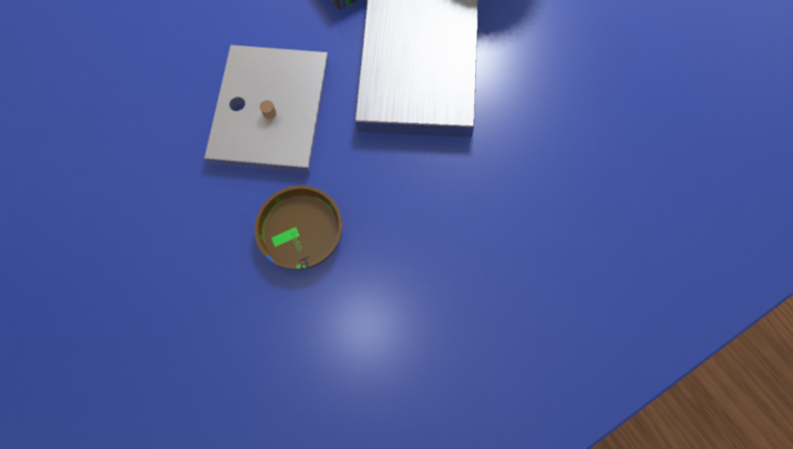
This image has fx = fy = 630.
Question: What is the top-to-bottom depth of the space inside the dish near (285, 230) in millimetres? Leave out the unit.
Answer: 9

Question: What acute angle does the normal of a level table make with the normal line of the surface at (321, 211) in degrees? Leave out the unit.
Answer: 0

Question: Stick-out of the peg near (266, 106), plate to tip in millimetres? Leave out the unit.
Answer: 10

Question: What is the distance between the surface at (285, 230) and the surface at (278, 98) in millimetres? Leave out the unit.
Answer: 99

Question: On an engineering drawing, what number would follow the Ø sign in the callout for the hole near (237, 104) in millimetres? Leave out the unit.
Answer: 12

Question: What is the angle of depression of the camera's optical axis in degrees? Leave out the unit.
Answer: 71

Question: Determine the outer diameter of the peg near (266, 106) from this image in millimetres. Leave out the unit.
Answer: 10

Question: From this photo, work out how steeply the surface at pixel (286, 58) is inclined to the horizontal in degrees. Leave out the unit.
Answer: 0

